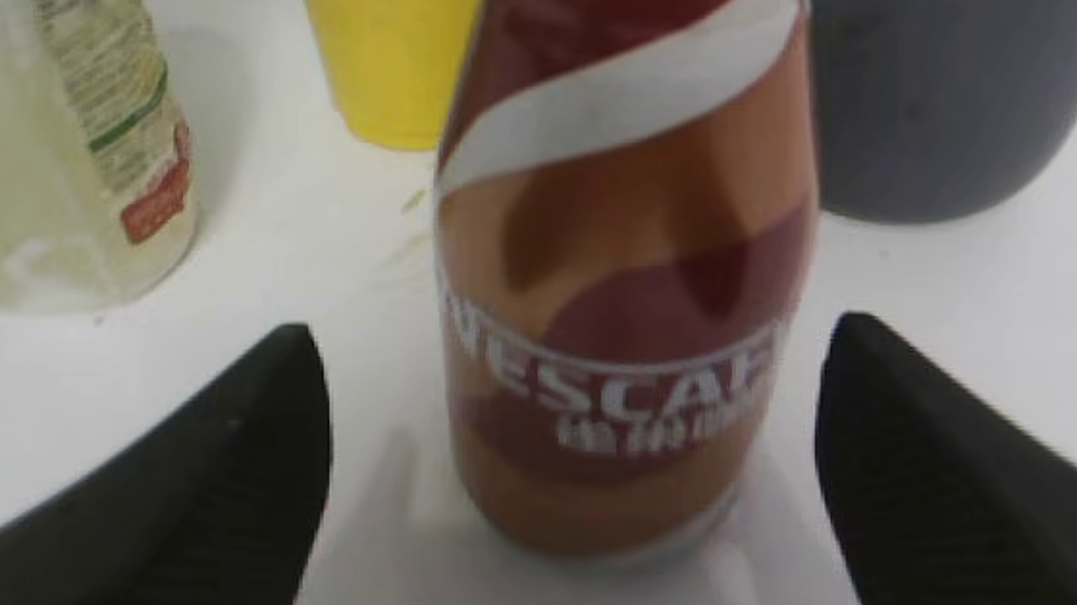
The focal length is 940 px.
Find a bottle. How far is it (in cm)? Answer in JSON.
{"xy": [627, 172], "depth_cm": 10.5}
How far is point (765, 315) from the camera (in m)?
0.124
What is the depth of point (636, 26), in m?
0.097
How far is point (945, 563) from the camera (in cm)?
8.7
